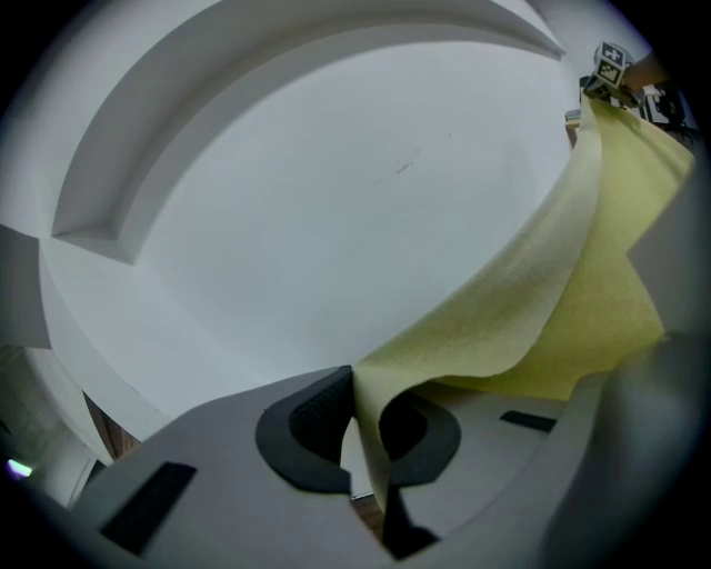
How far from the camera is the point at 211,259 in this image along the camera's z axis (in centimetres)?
27.7

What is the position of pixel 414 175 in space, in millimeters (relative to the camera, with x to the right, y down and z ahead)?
(138, -240, 311)

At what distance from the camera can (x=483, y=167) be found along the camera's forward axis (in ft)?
1.09

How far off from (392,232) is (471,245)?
0.26 m

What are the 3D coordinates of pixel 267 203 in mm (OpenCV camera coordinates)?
(-155, -151, 272)

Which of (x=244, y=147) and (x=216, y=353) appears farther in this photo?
(x=216, y=353)

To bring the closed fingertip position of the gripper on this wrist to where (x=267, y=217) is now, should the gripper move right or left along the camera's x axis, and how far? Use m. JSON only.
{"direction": "left", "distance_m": 0.165}

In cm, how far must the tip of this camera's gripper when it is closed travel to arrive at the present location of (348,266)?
25.9

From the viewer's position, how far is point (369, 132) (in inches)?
10.32

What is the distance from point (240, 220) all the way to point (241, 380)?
0.34m

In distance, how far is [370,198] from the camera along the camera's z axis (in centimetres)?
31.2

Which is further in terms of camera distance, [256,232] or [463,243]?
[463,243]

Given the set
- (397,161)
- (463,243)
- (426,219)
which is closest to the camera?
(397,161)

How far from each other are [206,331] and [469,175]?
75.4 centimetres

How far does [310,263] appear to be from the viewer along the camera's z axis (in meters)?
0.33

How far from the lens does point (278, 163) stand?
0.25m

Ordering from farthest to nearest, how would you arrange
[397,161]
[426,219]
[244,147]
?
[426,219]
[397,161]
[244,147]

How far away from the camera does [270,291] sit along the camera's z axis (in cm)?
33.0

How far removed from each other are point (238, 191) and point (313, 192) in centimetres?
14.3

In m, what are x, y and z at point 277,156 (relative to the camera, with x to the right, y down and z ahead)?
(-0.135, -0.236, 0.245)

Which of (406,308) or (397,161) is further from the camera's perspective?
(406,308)

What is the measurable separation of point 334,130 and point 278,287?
33.2 centimetres

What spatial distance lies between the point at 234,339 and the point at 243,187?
33.5 cm

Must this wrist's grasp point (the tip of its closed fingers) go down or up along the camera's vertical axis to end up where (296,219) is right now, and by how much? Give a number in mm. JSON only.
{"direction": "up", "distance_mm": 178}

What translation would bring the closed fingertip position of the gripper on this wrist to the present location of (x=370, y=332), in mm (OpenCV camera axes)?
(42, 71, 317)

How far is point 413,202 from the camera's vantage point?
0.33 metres

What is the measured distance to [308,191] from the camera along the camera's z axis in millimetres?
282
